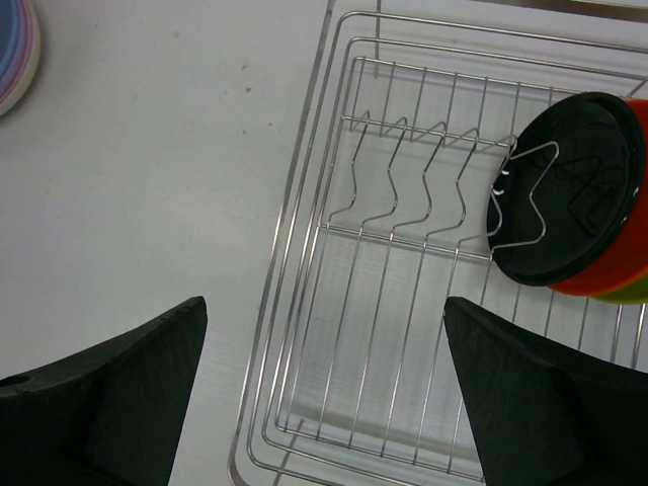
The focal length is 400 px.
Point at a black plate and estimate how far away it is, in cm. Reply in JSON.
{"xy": [567, 192], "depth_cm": 30.8}
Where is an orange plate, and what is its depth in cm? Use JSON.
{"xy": [608, 273], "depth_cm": 27.5}
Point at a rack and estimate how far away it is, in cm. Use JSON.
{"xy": [294, 253], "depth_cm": 40.0}
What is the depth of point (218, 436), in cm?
39.0
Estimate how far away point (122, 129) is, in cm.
43.1
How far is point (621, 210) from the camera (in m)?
0.254
